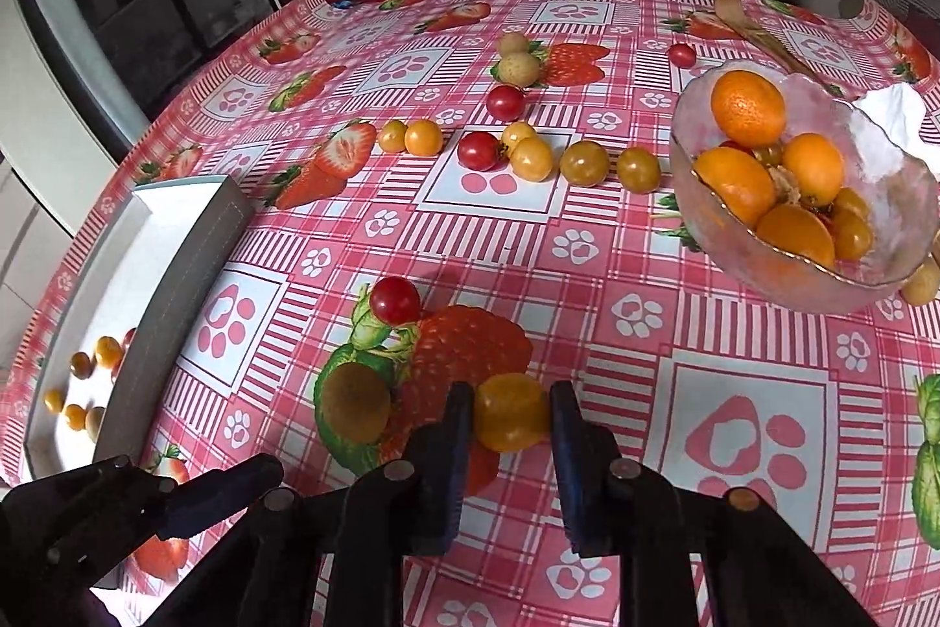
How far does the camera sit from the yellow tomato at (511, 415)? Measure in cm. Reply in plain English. The estimated depth of the yellow tomato at (511, 415) from the camera is 11.0 centimetres.
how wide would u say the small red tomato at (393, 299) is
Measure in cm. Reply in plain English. A gripper closing on the small red tomato at (393, 299) needs an opening of about 2.0 centimetres.
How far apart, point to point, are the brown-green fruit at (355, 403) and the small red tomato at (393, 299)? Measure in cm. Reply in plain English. Taking depth into account, the brown-green fruit at (355, 403) and the small red tomato at (393, 299) are 4.4 centimetres apart.
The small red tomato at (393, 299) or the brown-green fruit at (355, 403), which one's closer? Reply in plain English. Checking the brown-green fruit at (355, 403) against the small red tomato at (393, 299), the one with less depth is the brown-green fruit.
